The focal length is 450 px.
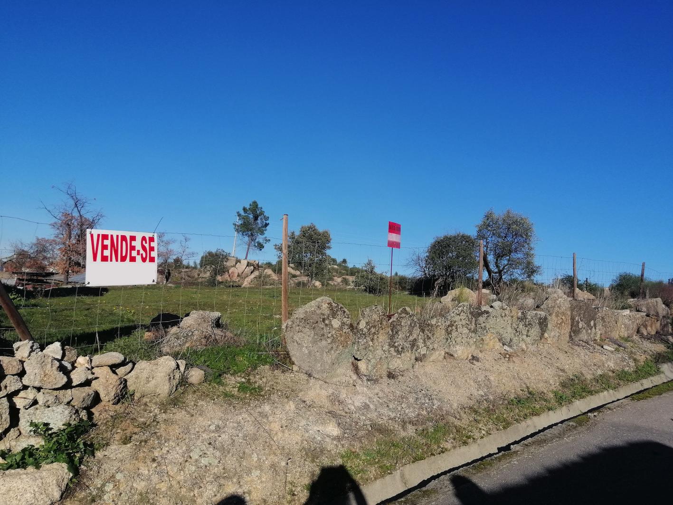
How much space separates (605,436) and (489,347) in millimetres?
2639

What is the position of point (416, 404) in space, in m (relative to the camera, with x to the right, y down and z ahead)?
(1.22, 2.31, 6.80)

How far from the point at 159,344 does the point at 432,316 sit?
5.10 m

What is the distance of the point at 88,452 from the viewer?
427 centimetres

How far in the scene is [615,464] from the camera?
5934 millimetres

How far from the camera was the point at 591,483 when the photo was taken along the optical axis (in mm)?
5352

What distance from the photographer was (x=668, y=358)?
40.8ft

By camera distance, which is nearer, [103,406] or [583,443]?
[103,406]

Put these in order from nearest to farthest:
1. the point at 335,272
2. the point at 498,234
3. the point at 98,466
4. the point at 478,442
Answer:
the point at 98,466
the point at 478,442
the point at 335,272
the point at 498,234

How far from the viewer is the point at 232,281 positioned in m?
8.79

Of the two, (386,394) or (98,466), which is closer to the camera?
(98,466)

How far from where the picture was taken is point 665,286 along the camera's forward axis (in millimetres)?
21516

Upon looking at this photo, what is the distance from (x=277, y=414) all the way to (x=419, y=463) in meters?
1.91

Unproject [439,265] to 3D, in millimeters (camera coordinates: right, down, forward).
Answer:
(3237, 405, 14148)

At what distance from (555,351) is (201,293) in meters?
8.26

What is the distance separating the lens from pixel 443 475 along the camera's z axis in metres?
5.62

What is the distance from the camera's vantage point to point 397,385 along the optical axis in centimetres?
707

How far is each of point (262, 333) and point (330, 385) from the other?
164 centimetres

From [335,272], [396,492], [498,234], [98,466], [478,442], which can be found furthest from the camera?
[498,234]

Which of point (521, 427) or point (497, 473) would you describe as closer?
point (497, 473)

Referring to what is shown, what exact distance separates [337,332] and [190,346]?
214 cm

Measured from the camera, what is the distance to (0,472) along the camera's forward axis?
12.5 feet

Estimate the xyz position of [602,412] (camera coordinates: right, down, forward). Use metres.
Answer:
(4.97, 2.98, 8.38)
